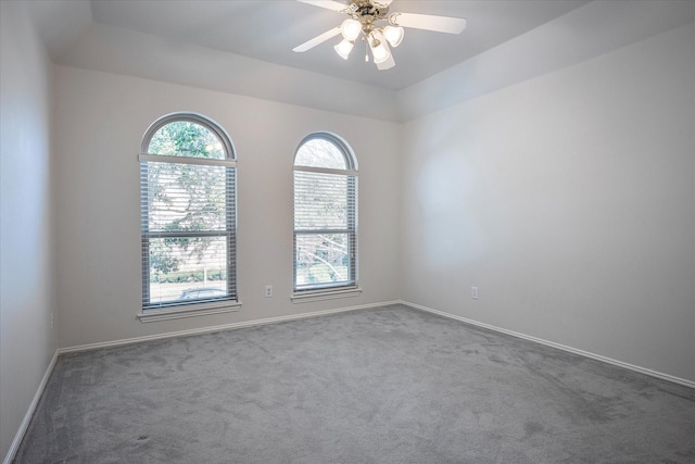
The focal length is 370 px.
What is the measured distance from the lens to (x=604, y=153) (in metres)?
3.00

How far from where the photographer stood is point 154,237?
3.65m

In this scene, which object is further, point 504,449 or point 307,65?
point 307,65

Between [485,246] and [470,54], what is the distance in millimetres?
1939

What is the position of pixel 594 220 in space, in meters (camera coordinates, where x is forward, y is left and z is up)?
(3.07, -2.04, 0.10)

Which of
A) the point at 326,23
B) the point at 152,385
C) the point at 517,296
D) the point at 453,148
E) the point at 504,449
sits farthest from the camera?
the point at 453,148

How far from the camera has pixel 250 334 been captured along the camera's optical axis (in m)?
3.76

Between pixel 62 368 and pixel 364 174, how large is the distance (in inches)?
143

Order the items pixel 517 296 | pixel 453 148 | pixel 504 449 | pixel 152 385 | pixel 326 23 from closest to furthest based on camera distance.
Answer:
pixel 504 449, pixel 152 385, pixel 326 23, pixel 517 296, pixel 453 148

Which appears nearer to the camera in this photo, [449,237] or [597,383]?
[597,383]

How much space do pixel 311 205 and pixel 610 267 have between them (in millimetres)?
3078

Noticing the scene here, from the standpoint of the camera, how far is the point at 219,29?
10.3 ft

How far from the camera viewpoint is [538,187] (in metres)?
3.49

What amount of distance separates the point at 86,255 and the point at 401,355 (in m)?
2.90

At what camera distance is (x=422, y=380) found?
263 cm

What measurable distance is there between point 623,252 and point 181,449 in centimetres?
329

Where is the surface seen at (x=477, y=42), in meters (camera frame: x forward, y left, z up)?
(3.38, -1.18, 1.72)

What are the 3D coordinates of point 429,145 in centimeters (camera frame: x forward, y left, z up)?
(469, -104, 110)

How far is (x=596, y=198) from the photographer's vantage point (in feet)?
10.0

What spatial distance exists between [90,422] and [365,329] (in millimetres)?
2447

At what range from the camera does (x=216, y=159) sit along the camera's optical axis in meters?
3.93

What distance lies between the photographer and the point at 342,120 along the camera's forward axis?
15.3 ft
